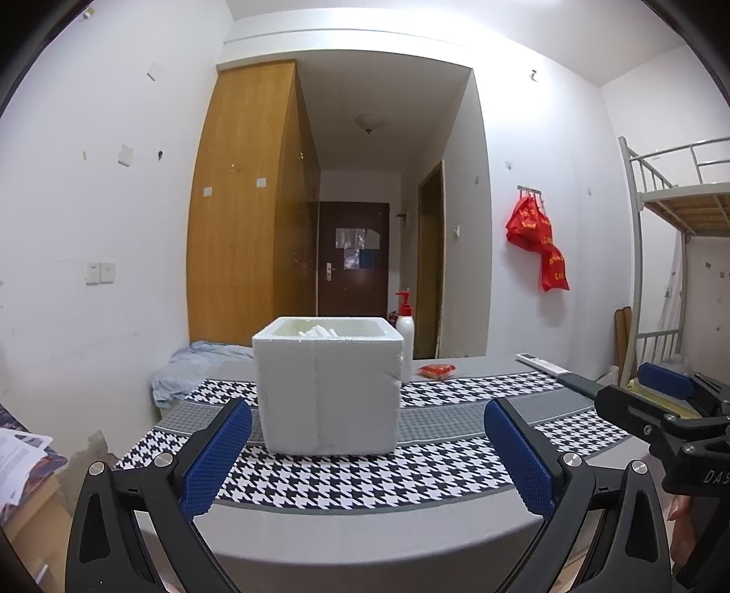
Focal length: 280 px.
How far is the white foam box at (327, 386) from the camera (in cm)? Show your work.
Physical size ~ 17.4 cm
Edges: (257, 386), (400, 386)
Size in the image = 400 - 257 = 143 px
Distance = focal length * physical size / size in the image = 280 * 17.4 / 143 = 34.1 cm
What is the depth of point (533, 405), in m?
0.463
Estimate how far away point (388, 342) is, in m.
0.323
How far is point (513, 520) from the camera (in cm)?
20.5
